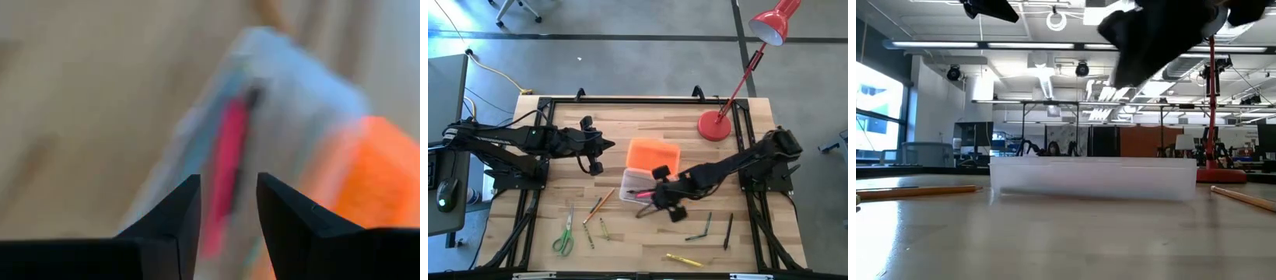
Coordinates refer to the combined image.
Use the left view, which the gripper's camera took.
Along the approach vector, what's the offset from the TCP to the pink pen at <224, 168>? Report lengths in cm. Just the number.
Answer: 10.5
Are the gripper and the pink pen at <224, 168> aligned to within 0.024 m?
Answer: No
